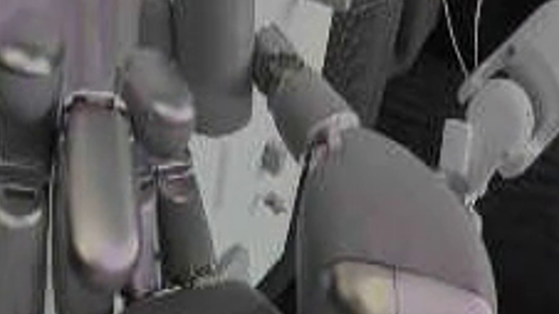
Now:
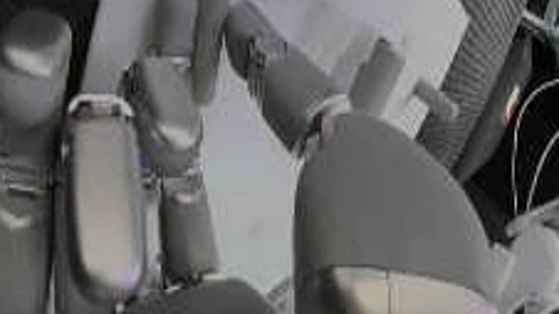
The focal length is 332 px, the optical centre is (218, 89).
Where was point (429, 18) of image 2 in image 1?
out of view
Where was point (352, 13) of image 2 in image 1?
out of view
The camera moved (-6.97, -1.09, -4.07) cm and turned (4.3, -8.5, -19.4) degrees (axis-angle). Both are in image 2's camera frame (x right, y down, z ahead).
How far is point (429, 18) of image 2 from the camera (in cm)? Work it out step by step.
Match in image 1: out of view, so can't triangulate
Estimated depth ~ 24.9 cm
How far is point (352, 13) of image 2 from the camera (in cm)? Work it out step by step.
Match in image 1: out of view, so can't triangulate
Estimated depth ~ 18.7 cm
